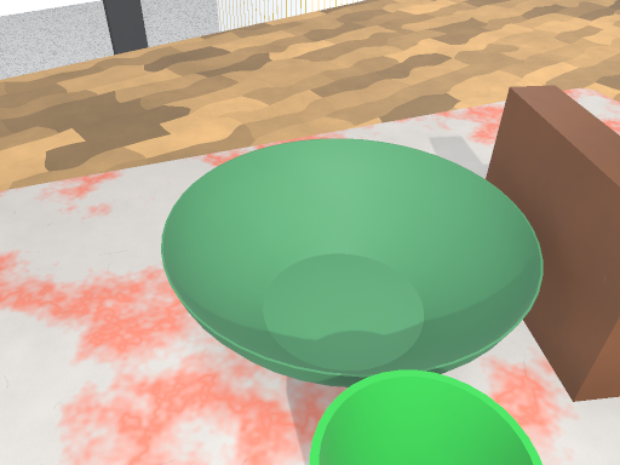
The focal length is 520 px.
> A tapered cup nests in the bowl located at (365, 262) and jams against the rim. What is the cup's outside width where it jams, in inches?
7.8 inches
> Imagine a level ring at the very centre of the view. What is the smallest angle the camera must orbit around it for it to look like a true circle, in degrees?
52°
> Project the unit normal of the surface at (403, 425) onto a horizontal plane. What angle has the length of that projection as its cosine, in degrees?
8°
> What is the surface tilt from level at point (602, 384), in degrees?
90°
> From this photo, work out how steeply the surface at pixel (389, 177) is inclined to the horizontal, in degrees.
55°
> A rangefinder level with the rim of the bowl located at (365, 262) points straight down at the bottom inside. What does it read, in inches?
2.4 inches
